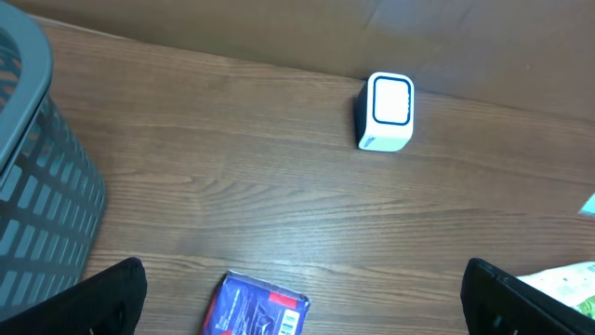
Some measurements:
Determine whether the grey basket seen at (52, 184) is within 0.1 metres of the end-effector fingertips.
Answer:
No.
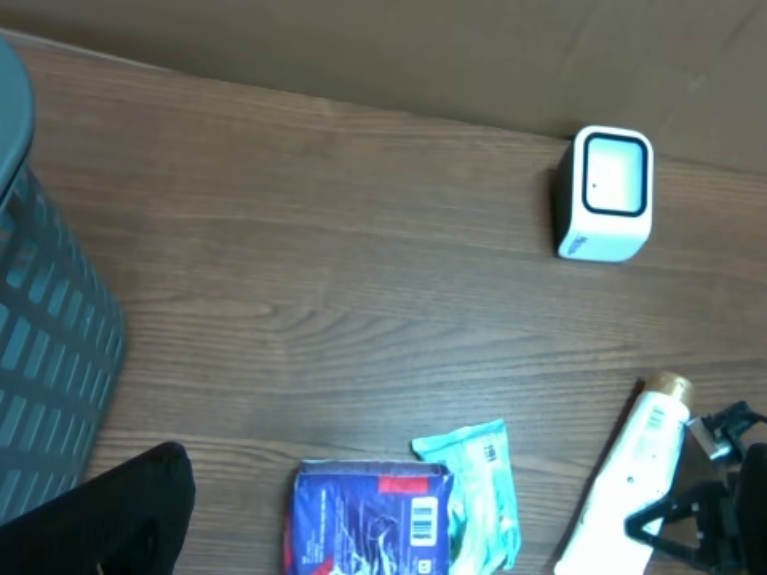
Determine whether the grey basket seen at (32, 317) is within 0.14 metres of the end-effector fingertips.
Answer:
No.
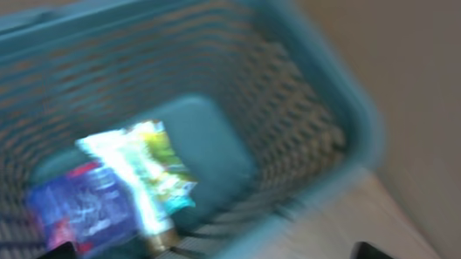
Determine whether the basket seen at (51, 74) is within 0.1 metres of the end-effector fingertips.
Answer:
No.
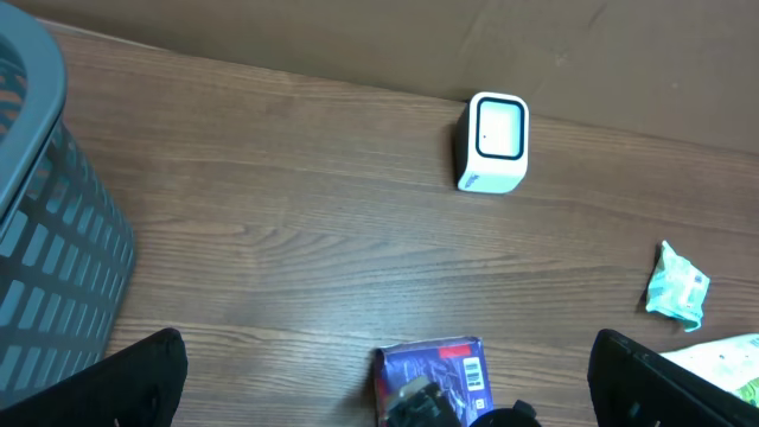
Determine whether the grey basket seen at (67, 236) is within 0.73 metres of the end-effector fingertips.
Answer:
Yes.
